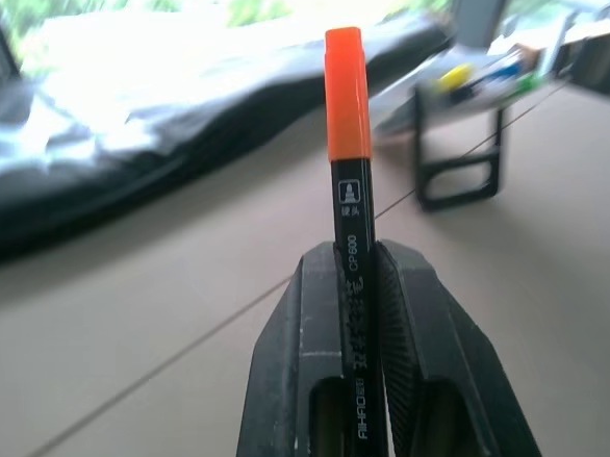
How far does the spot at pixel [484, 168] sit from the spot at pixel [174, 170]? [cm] 25.3 cm
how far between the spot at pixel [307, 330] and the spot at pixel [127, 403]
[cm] 16.2 cm
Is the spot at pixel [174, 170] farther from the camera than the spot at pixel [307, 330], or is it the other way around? The spot at pixel [174, 170]
